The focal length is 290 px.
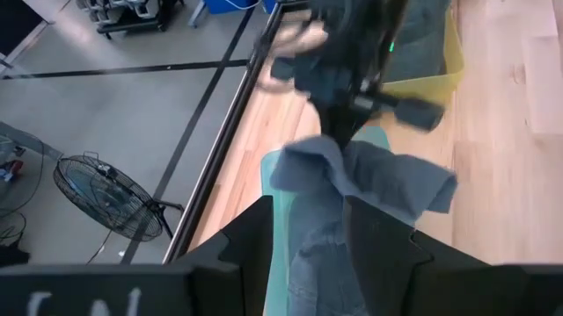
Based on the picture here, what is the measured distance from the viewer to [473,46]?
0.502 meters

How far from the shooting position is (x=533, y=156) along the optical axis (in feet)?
1.255

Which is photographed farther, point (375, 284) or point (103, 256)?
point (103, 256)

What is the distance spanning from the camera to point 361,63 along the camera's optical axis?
0.249 metres

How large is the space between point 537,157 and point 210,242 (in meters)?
0.476

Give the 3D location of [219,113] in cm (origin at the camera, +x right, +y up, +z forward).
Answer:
(-45.3, 33.1, 199.6)

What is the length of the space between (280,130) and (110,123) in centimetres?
232.8

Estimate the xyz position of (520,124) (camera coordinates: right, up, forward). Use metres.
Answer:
(0.343, 0.053, 0.409)

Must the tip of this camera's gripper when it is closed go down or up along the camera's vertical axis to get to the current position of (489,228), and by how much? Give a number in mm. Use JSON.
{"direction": "down", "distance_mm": 67}

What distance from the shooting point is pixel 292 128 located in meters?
0.544

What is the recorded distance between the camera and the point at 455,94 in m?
0.466

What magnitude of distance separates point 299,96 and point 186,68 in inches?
83.83

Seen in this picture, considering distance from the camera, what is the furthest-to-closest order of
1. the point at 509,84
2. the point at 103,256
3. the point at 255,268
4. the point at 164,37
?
the point at 164,37 > the point at 103,256 > the point at 509,84 > the point at 255,268

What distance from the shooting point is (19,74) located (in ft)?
11.410

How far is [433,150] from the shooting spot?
43.2cm

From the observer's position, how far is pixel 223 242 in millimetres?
68

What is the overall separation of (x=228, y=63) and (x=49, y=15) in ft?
11.432

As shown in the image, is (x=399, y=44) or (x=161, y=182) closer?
(x=399, y=44)

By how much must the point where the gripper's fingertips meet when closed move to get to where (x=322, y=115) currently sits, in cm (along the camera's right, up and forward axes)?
(3.2, 6.9, 20.5)

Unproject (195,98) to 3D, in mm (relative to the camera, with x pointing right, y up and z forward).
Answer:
(-673, 474, 2167)

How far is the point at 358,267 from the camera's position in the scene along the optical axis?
9.1cm

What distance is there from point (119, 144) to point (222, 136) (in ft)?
6.469

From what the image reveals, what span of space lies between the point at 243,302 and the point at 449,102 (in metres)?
0.505

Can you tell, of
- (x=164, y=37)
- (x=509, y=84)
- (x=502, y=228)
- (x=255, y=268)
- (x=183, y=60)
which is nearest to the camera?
(x=255, y=268)

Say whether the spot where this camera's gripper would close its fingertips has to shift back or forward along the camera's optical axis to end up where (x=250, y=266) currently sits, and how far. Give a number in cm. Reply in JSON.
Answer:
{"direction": "back", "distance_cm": 4.4}

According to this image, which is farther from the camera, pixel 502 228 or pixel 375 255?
pixel 502 228

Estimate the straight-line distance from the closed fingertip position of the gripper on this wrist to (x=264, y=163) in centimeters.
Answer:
41.7
